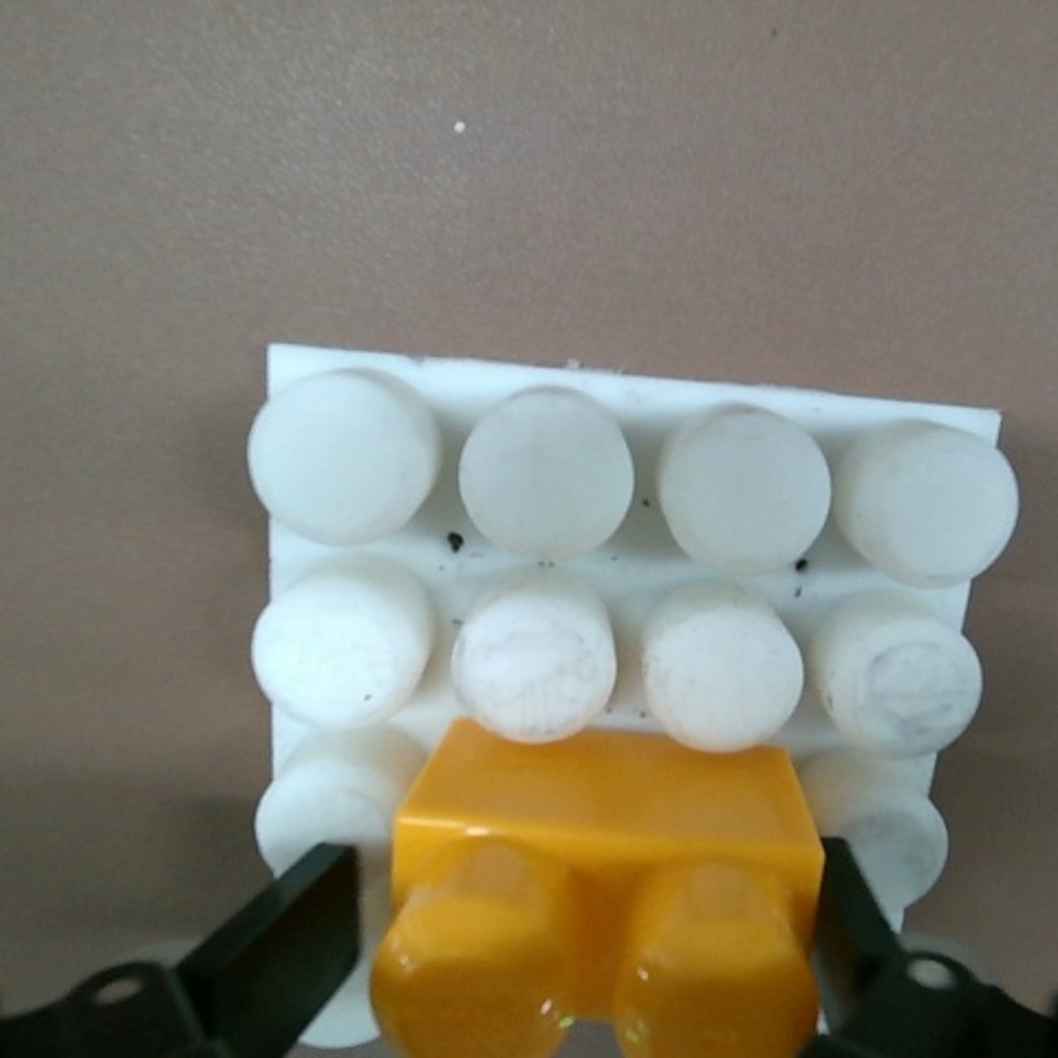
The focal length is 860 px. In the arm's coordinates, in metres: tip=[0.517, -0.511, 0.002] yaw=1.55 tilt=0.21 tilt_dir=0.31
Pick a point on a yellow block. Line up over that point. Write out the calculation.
Yellow block: pixel (605, 895)
Spot straight below the gripper: (579, 861)
Offset right in the image ≈ 0.004 m
Offset up in the image ≈ 0.020 m (measured parallel to the ground, though from here the point appears below the landing spot)
Image right, in the arm's axes = (cos(yaw), sin(yaw)) = (cos(1.55), sin(1.55)) = (0.021, 1.000)
Image up, in the arm's axes = (-sin(yaw), cos(yaw)) = (-1.000, 0.021)
Move = offset right × image right + offset up × image up = 0.004 × (0.021, 1.000) + 0.020 × (-1.000, 0.021) = (-0.020, 0.004) m
Goal = tip + move = (0.517, -0.511) + (-0.020, 0.004) = (0.497, -0.507) m
Distance to move = √((-0.020)² + 0.004²) = 0.02040 m
Lined up to begin with (within 0.02 m)? 0.02040 ≥ 0.02, so no
